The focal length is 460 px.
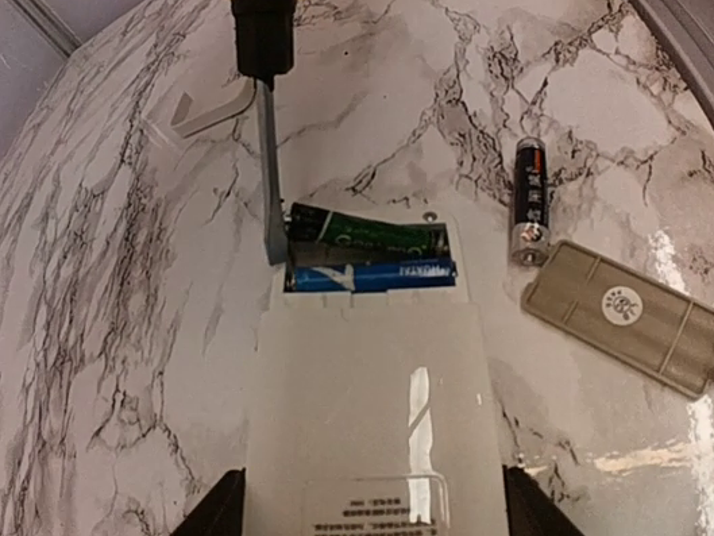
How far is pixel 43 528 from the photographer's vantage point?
15.5 cm

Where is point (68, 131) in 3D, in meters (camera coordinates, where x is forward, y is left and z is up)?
(0.378, 0.287, 0.133)

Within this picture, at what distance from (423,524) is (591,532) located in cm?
4.4

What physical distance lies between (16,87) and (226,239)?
66.8 cm

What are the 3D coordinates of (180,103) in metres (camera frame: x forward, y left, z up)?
(0.251, 0.108, 0.099)

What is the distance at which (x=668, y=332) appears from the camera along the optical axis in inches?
3.79

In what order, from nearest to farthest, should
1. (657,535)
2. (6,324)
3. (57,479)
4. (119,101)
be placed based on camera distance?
(657,535), (57,479), (6,324), (119,101)

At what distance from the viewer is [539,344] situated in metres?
0.112

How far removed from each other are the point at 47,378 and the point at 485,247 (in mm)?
224

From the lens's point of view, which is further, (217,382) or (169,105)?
(169,105)

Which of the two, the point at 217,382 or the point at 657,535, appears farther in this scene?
the point at 217,382

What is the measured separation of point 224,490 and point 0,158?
0.701 metres

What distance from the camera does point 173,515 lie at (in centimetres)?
13.3

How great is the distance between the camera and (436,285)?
0.117 meters

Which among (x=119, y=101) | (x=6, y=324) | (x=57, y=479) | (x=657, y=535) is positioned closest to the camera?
(x=657, y=535)

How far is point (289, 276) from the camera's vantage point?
0.396 feet

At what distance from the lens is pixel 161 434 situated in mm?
152

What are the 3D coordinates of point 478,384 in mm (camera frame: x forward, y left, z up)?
(96, -27, -26)

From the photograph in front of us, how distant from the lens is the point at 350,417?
94 millimetres

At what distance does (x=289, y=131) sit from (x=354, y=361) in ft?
0.442

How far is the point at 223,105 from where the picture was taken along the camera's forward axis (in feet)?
0.734

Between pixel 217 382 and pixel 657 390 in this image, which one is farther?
pixel 217 382
